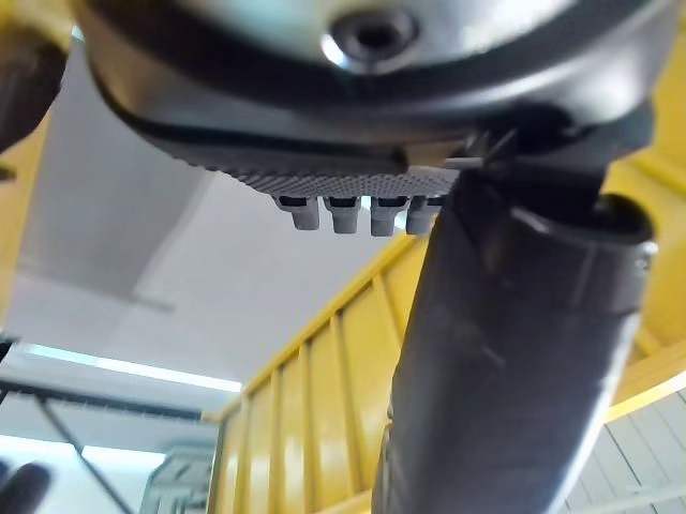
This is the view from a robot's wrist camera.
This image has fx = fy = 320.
<question>Which of the spot at (486, 490) and the spot at (310, 34) is at the greater distance from the camera? Tell me briefly.</question>
<answer>The spot at (486, 490), it's more distant.</answer>
<question>the depth at the spot at (108, 23)? Tell me briefly.</question>
<answer>Maybe 4.0 cm.</answer>
<question>How far from the camera would you say the spot at (501, 178) is? Tell me briefly.</question>
<answer>Roughly 5.1 cm from the viewpoint.</answer>
<question>I want to know how far the spot at (561, 193) is from the spot at (486, 490). Tell me briefly.</question>
<answer>5.5 cm or so.</answer>
<question>Tell me if the spot at (158, 135) is nearer to the camera than 2 cm. Return a boolean.</question>
<answer>false</answer>
<question>How far away does the spot at (561, 193) sit from the point where this was shot? Tell me briefly.</question>
<answer>5.0 cm from the camera.</answer>
